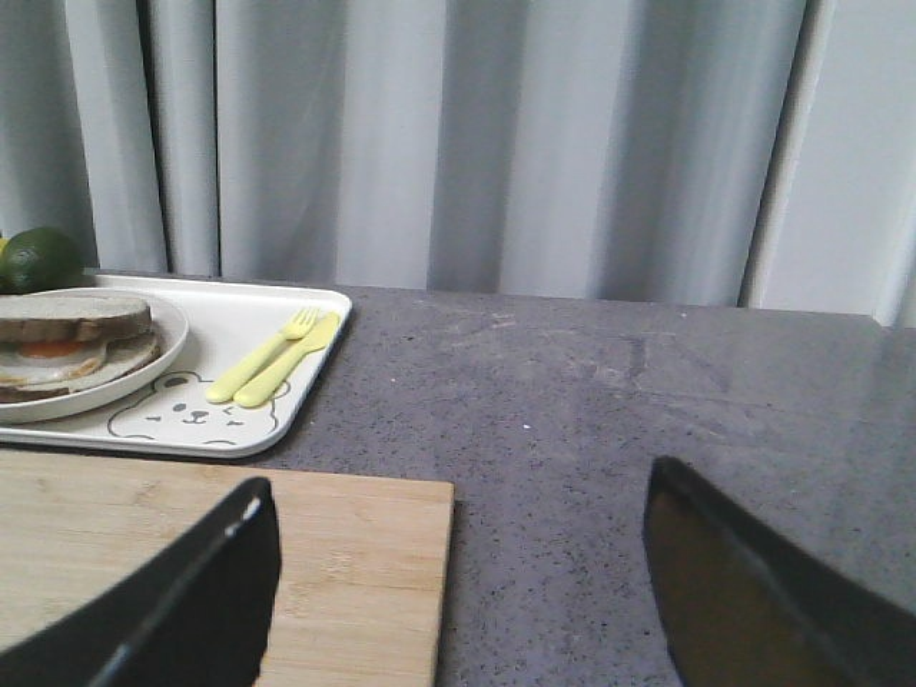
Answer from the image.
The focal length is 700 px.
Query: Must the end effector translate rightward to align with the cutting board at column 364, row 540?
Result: No
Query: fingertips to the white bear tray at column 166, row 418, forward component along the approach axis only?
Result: About 34.7 centimeters
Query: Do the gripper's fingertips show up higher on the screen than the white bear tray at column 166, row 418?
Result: No
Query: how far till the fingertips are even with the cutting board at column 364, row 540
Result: About 21.3 centimeters
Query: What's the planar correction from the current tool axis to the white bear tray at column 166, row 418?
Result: Left: 20.8 centimeters, then down: 16.5 centimeters
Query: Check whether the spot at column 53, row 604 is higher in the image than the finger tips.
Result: No
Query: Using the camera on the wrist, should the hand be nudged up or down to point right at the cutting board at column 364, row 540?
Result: Down
